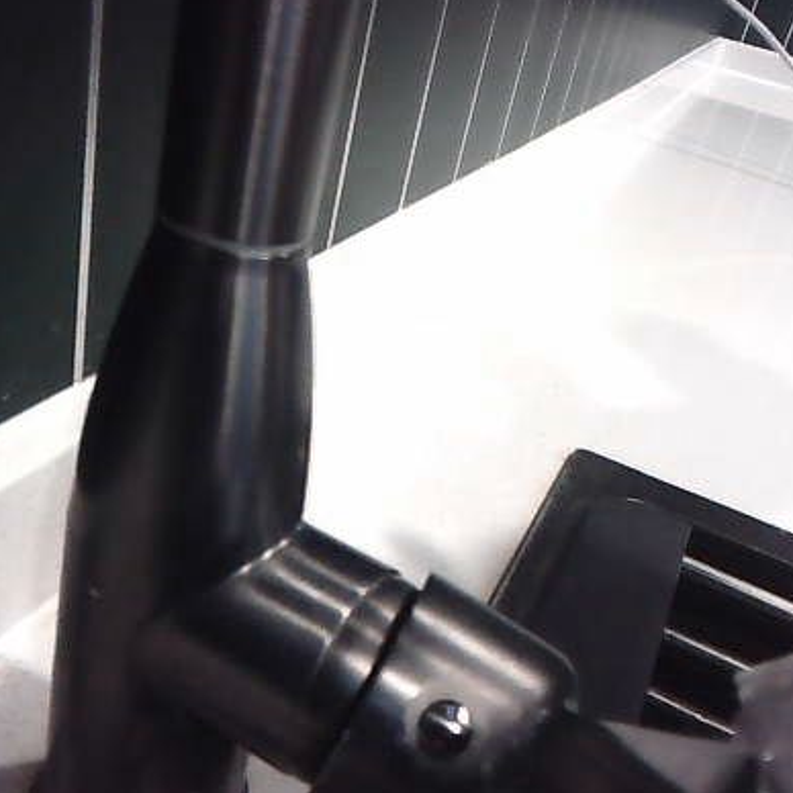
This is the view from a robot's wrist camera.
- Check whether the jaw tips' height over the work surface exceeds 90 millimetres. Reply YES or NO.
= YES
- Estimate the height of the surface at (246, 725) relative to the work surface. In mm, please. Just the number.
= 75
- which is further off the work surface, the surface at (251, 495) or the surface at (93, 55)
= surface at (93, 55)
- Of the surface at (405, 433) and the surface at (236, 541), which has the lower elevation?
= surface at (405, 433)
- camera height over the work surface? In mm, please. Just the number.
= 202
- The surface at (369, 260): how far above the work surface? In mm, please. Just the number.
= 50
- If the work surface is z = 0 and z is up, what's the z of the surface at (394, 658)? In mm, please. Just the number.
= 93
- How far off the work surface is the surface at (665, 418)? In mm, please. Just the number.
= 0
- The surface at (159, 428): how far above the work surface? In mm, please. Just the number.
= 118
